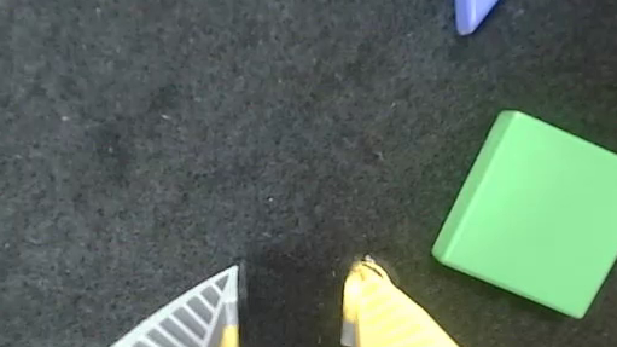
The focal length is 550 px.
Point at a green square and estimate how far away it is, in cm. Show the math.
Pixel: (545, 214)
Endpoints: (511, 291), (580, 138)
Apparent size = sqrt((580 - 511)^2 + (291 - 138)^2) = 168 px
Physical size ≈ 3.8 cm
Depth = focal length * physical size / apparent size = 550 * 3.8 / 168 = 12.4 cm
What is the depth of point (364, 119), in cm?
13.3
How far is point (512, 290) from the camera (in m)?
0.13
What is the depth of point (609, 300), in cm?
13.9
